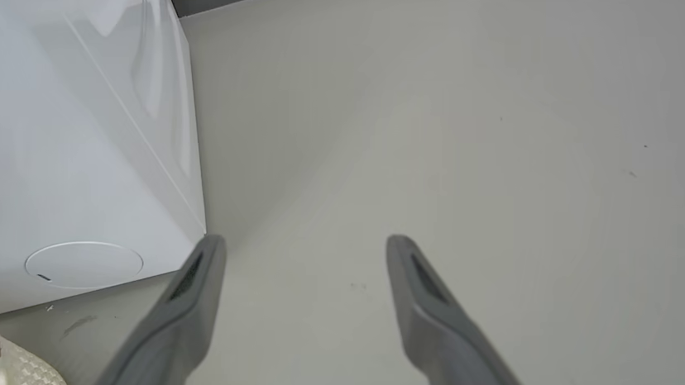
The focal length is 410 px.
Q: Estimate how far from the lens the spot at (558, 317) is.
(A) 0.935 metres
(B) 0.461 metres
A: (B)
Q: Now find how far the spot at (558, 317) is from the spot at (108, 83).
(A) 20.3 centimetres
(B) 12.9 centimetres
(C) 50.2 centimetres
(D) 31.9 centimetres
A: (C)
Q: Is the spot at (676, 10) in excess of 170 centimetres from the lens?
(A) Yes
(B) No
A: (B)
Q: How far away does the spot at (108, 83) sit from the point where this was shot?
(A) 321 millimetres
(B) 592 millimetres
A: (A)
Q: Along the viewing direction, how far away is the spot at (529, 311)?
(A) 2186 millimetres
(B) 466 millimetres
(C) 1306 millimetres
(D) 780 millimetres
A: (B)
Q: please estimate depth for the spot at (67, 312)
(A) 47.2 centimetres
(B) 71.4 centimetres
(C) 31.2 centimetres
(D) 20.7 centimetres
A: (A)
